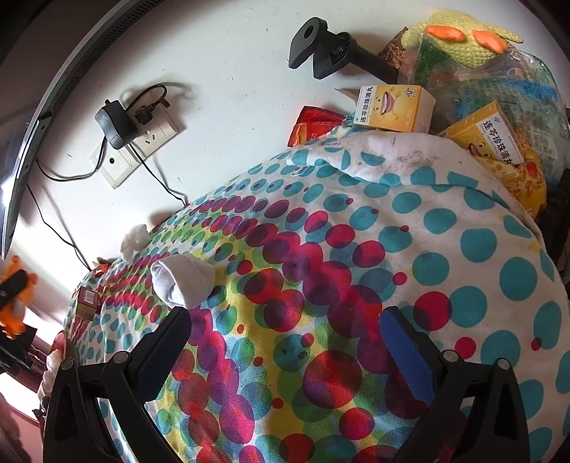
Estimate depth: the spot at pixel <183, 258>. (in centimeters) 18.8 centimeters
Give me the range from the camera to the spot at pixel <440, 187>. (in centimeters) 13.6 centimeters
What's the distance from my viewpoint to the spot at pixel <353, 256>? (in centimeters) 15.1 centimeters
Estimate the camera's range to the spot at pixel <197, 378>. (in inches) 5.3 inches
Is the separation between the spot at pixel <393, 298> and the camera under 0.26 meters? yes
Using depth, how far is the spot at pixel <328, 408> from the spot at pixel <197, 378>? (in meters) 0.103 meters
